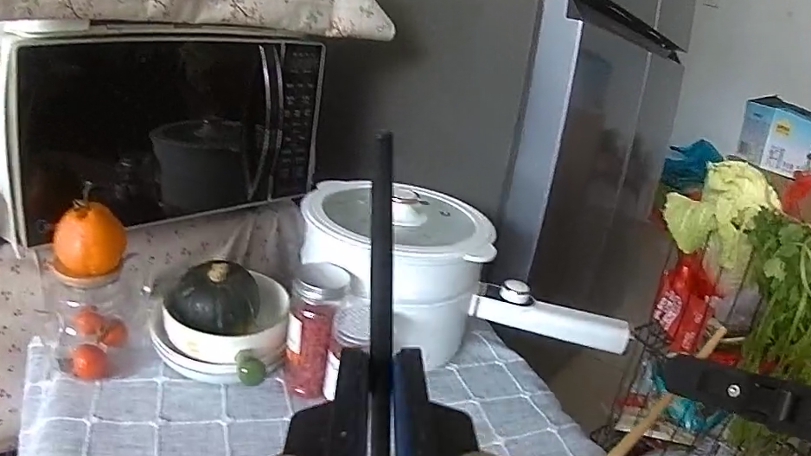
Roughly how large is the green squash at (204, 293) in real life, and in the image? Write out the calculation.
True size ≈ 9.8 cm
Opposite edges: (174, 287), (259, 306)
Size in the image = sqrt((259 - 174)^2 + (306 - 287)^2) = 87 px
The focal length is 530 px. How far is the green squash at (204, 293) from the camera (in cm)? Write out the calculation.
Distance = focal length * true size / size in the image = 530 * 9.8 / 87 = 59.7 cm
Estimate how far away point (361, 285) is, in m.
0.560
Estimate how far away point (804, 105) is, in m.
2.067
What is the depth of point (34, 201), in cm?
51.1
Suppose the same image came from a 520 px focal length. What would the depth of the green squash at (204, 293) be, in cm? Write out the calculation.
Distance = focal length * true size / size in the image = 520 * 9.8 / 87 = 58.6 cm
